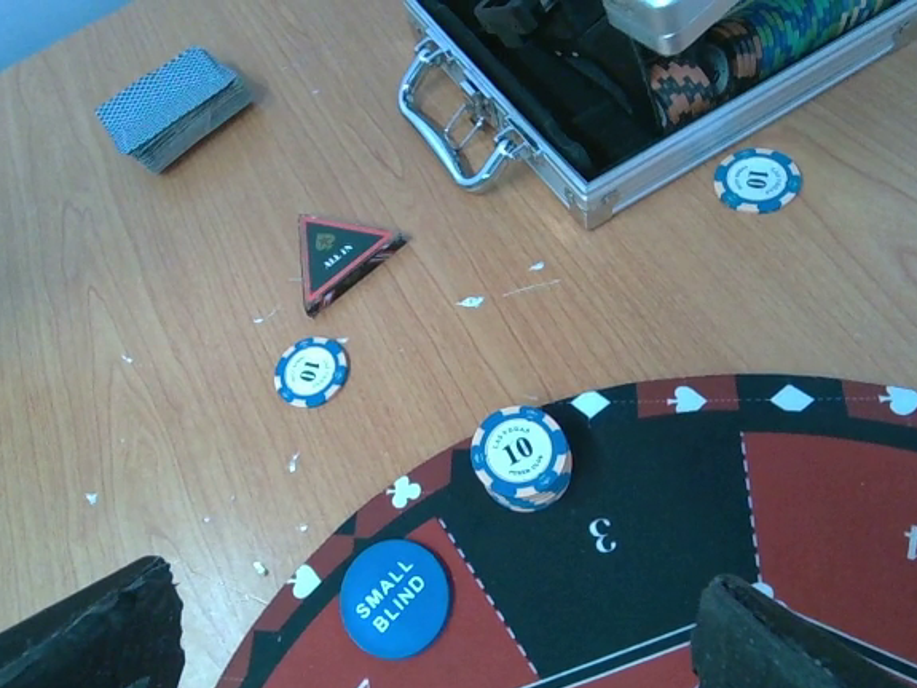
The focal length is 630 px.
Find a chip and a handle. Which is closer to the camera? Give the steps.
Chip: pixel (311, 374), depth ≈ 32.5 cm
Handle: pixel (431, 56), depth ≈ 36.6 cm
Depths: 32.5 < 36.6
Closer: chip
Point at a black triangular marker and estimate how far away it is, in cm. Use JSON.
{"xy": [340, 251], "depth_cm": 34.4}
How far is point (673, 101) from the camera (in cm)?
30.4
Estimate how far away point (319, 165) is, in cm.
38.9
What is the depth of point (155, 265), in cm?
38.6
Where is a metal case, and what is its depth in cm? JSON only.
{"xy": [605, 195], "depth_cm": 30.6}
